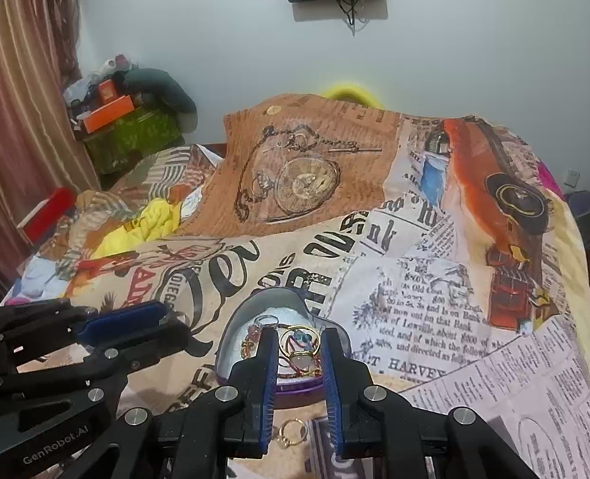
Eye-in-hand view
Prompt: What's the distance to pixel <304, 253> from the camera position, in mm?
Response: Somewhere near 303 mm.

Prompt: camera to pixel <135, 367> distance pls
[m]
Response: Maybe 0.113 m.

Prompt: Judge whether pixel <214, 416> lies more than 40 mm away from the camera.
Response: yes

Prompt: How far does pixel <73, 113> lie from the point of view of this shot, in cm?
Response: Around 125.4 cm.

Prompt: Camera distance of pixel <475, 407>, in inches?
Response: Its depth is about 6.3 in.

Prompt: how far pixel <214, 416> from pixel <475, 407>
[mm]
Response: ~198 mm

